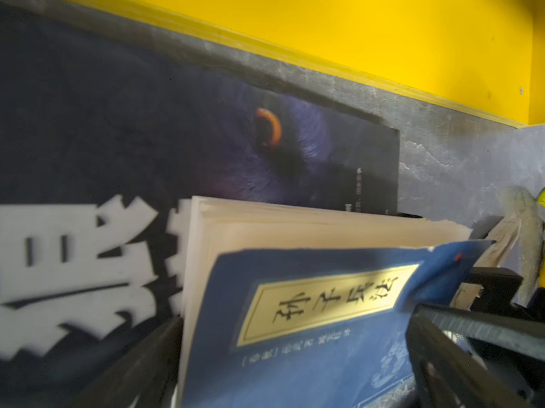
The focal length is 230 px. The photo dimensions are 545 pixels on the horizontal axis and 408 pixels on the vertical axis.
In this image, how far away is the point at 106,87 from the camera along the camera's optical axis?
0.076 m

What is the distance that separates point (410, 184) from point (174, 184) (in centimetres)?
18.2

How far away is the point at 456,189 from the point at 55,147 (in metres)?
0.292

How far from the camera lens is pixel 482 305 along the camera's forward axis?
0.163 meters

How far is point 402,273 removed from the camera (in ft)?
0.366

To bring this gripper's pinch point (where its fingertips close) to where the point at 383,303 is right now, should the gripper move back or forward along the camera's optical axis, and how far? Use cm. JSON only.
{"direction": "forward", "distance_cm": 2.1}

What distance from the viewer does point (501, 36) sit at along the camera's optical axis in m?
0.219

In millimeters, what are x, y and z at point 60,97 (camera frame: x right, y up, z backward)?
(-61, 29, -71)

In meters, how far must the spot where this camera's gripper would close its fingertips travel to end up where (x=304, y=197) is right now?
0.060

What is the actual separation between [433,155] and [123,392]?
0.247 m

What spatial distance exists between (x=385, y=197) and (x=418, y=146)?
7.6 cm

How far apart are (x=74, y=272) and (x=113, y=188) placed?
2.8cm

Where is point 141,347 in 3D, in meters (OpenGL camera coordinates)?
(-0.042, -0.044, -0.079)

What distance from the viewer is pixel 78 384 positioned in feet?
0.280

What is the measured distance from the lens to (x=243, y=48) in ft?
0.383

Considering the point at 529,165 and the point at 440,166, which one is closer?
the point at 440,166

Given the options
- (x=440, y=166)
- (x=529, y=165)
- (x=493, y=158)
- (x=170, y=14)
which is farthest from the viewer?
(x=529, y=165)

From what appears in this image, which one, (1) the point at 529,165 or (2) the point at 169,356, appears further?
(1) the point at 529,165

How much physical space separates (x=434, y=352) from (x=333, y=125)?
0.341 feet

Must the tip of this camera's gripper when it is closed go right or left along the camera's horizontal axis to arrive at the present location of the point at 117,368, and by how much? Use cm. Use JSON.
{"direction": "left", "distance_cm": 5.2}

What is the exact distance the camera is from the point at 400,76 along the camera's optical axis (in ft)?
0.509

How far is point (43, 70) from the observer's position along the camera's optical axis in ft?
0.224

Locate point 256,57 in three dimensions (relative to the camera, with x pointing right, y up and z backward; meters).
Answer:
(-0.008, 0.073, -0.122)

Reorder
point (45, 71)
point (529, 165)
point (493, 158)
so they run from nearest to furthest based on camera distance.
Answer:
point (45, 71)
point (493, 158)
point (529, 165)

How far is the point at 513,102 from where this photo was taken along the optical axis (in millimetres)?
242

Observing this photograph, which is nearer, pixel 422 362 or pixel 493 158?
pixel 422 362

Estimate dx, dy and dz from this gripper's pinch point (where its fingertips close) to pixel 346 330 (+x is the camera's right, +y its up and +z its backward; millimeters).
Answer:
(30, -10, -18)
